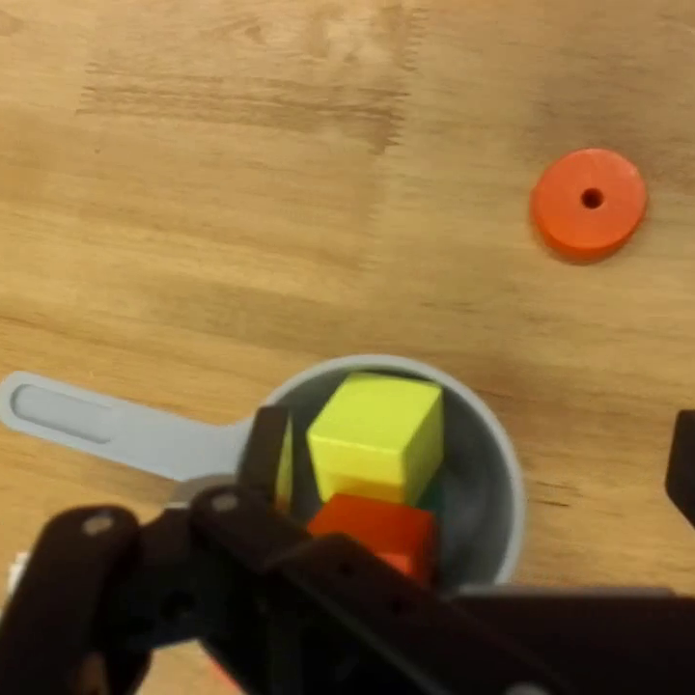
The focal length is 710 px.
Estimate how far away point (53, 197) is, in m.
0.293
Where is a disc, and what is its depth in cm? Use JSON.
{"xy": [588, 205], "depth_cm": 24.7}
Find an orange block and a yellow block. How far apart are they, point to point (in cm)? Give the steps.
Orange block: pixel (375, 519), depth ≈ 21.0 cm
Yellow block: pixel (371, 425), depth ≈ 20.1 cm
Offset in the image plane ≈ 2.9 cm
Depth offset = 21.0 − 20.1 = 0.9 cm
Total distance = √(offset in the image plane² + depth offset²) = √(2.9² + 0.9²) = 3.0 cm
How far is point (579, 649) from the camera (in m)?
0.086
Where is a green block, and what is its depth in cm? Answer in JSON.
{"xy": [434, 497], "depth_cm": 23.1}
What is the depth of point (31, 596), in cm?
9.2
